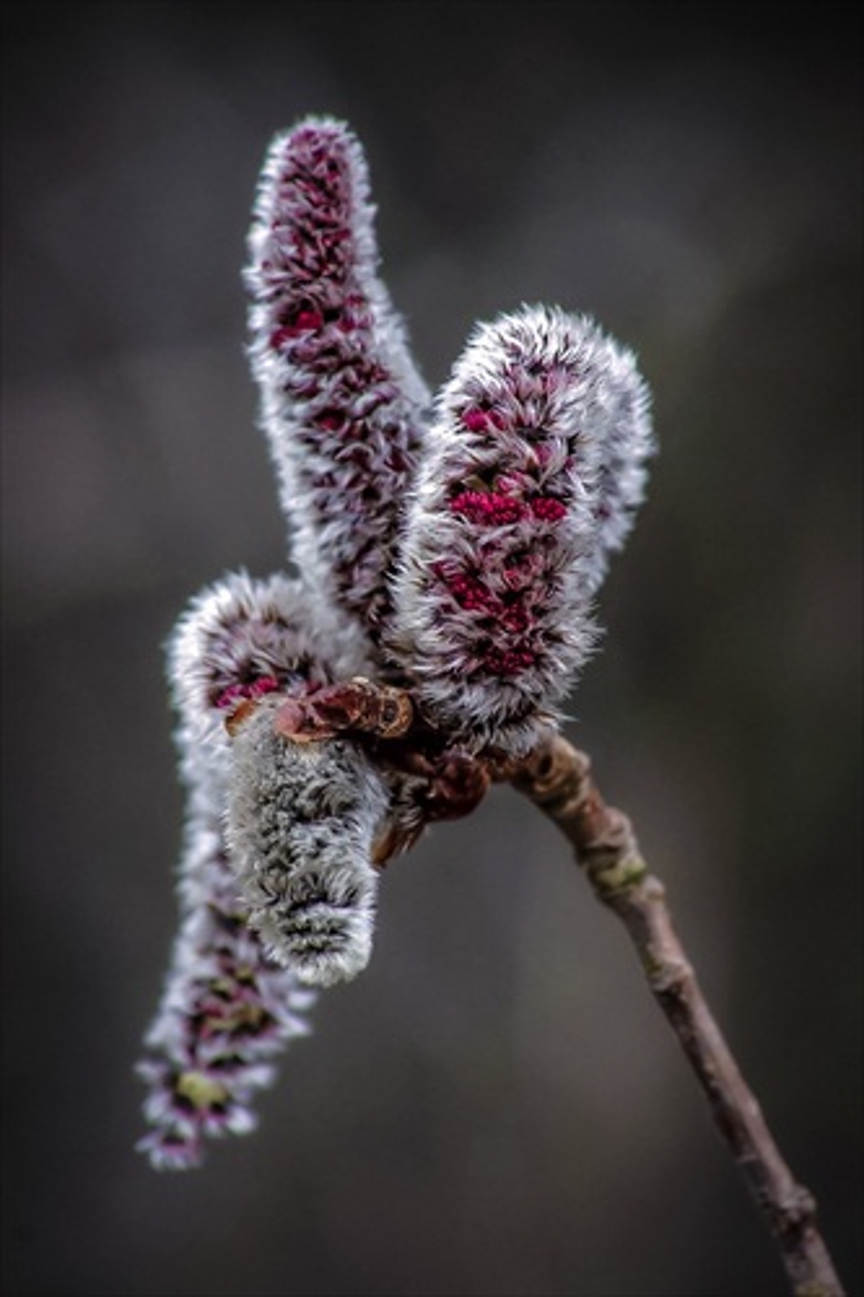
Work out which of the white hairy catkin seen at (515, 525) and the fuzzy catkin seen at (216, 932) is closer to the camera. Return JSON. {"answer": "white hairy catkin"}
need distance the red flower part seen at (330, 374) to the fuzzy catkin seen at (216, 932)
Report lengths in centimetres. Return JSON. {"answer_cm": 4.6}
From this photo, how wide is the white hairy catkin seen at (515, 525) (centimetres)? Return JSON. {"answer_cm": 1.4}
How wide is the red flower part seen at (330, 374) from the gripper's point of view (centimetres)? Return JSON. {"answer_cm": 1.1}
